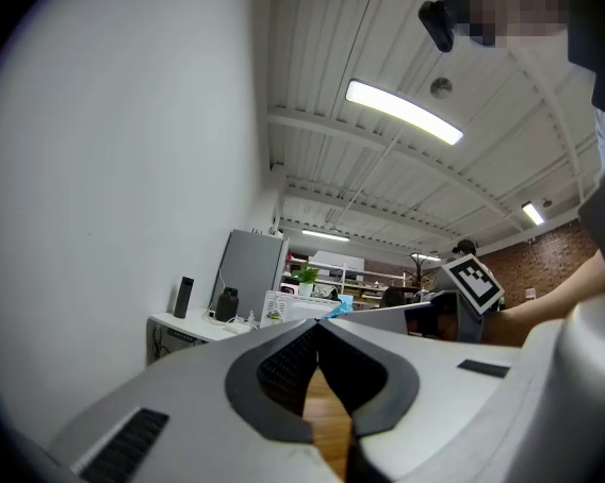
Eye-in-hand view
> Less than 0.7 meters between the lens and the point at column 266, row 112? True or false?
False
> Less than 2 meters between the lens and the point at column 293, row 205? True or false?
False
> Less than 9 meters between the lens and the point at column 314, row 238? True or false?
True
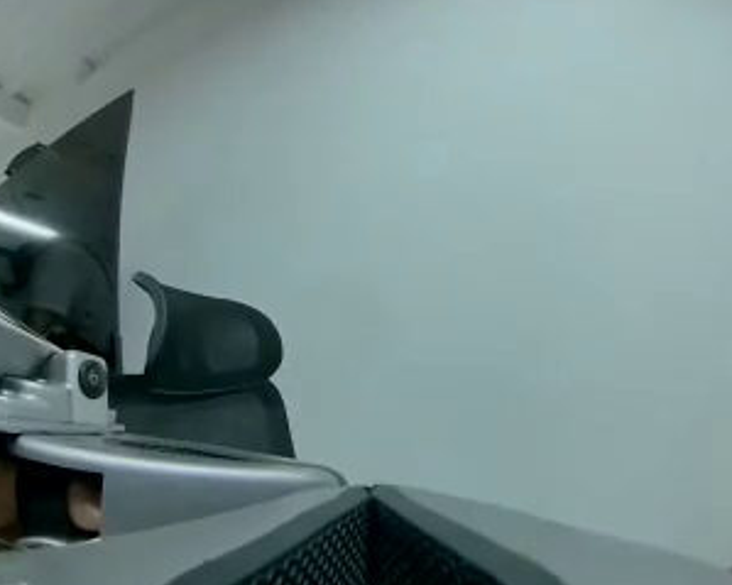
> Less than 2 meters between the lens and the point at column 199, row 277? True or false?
True
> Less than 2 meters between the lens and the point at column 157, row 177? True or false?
True
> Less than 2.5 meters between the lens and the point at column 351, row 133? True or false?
True
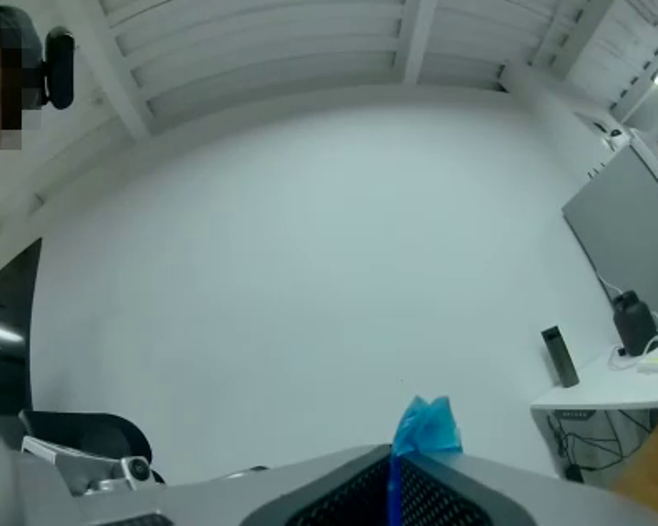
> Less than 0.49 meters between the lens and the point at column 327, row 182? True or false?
False
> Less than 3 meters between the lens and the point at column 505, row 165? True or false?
True
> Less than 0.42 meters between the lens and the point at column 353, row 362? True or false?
False
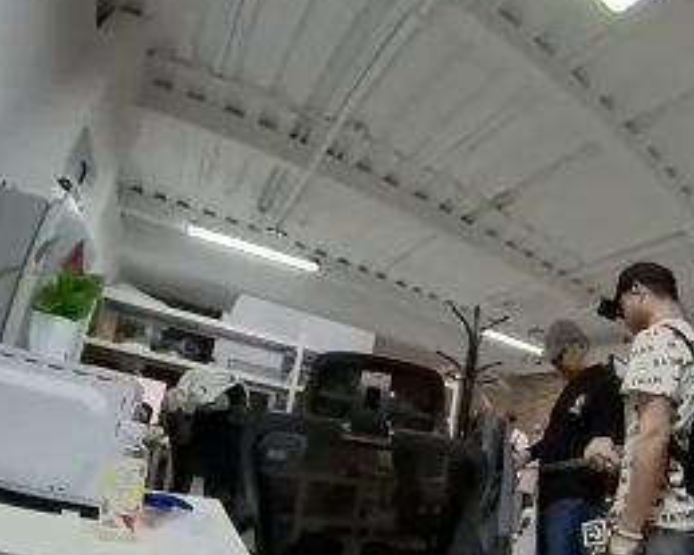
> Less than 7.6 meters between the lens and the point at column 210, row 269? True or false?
True
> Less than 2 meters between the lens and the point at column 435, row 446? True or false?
True
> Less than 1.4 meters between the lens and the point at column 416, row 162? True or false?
False
